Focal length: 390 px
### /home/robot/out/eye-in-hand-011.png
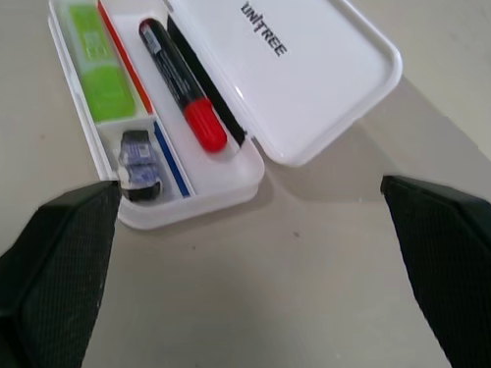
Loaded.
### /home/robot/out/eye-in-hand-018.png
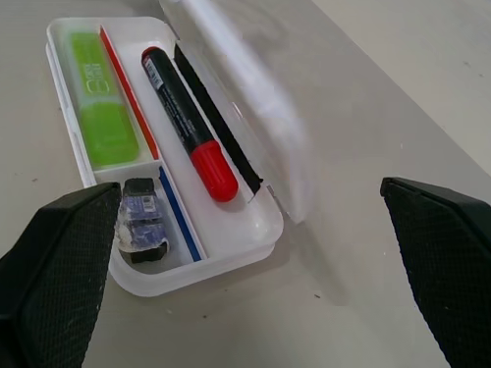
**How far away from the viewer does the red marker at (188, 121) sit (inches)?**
9.0 inches.

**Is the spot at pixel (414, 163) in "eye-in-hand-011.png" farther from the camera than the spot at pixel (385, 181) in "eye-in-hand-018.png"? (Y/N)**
Y.

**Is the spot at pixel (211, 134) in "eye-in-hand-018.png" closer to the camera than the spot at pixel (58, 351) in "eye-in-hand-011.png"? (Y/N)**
N.

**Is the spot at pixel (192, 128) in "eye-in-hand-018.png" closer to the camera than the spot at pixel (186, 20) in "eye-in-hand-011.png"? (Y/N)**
Y.

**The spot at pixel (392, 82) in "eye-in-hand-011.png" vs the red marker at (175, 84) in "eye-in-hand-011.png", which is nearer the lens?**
The spot at pixel (392, 82) in "eye-in-hand-011.png".

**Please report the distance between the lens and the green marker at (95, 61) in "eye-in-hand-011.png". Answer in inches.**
9.5 inches.

